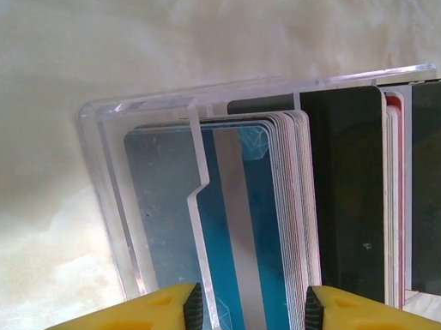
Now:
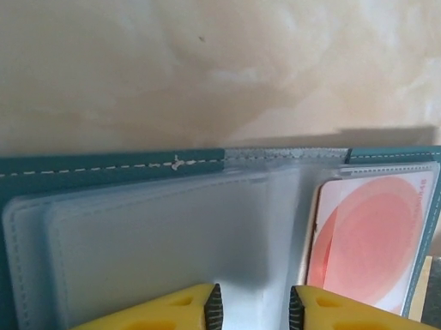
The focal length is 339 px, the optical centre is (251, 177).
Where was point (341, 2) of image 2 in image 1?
out of view
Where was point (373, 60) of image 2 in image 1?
out of view
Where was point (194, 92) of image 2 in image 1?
out of view
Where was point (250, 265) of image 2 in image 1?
out of view
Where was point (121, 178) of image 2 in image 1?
moved
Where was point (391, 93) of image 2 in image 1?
out of view
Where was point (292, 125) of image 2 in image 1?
out of view
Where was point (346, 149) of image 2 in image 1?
out of view
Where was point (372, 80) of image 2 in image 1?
out of view
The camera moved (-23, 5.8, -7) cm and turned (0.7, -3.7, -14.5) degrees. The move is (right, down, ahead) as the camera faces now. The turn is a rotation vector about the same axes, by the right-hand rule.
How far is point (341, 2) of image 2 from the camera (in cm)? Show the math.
Same point in image 1: out of view, so can't triangulate
Depth ≈ 9.6 cm
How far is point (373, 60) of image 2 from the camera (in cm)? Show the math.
Same point in image 1: out of view, so can't triangulate
Depth ≈ 10.9 cm
